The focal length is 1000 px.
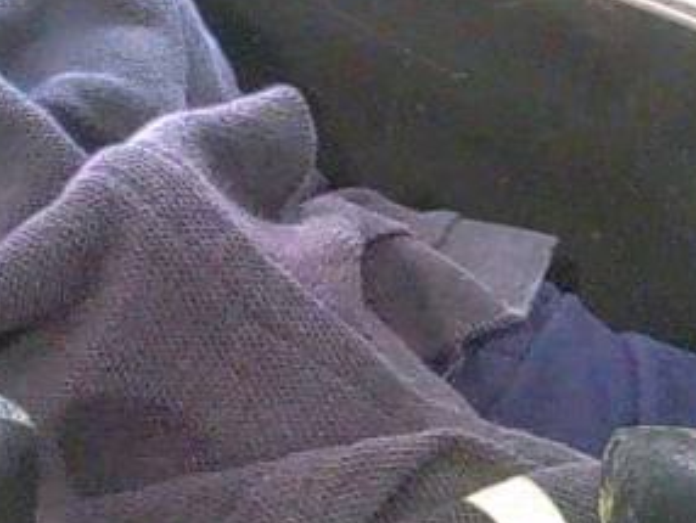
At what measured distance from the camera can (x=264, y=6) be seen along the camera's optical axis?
0.242 m

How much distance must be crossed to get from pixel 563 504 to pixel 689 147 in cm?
12.9

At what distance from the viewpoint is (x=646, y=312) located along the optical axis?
0.818ft

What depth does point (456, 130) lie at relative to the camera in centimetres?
24.9

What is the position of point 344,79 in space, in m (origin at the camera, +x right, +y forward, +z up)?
(-0.001, 0.250, 0.045)

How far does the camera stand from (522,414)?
199 mm

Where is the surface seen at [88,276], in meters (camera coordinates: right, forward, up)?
(-0.035, 0.130, -0.002)

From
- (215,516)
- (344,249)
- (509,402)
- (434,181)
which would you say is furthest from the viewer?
(434,181)

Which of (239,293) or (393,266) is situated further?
(393,266)

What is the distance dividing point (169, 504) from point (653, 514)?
0.059 metres

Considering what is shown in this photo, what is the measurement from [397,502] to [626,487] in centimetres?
2.7

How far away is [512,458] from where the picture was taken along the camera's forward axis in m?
0.124

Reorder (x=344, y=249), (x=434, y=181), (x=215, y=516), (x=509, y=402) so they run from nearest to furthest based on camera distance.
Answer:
(x=215, y=516) < (x=344, y=249) < (x=509, y=402) < (x=434, y=181)

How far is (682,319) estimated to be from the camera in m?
0.245

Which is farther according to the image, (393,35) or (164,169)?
(393,35)

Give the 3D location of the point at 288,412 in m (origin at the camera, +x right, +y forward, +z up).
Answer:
(-0.008, 0.130, -0.020)

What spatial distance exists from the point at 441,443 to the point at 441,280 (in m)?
0.077

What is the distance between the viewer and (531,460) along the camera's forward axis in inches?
5.02

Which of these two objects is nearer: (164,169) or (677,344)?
(164,169)

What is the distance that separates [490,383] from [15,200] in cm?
10.0

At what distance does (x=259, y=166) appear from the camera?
165mm

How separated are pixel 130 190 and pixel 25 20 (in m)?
0.058

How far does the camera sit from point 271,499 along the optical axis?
11.8 centimetres
